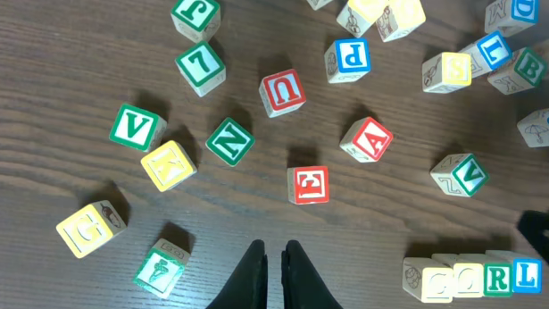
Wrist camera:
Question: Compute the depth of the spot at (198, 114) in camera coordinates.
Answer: 260mm

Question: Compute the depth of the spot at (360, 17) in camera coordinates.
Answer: 260mm

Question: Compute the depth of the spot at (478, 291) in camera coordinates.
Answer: 257mm

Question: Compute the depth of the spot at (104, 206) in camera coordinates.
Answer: 229mm

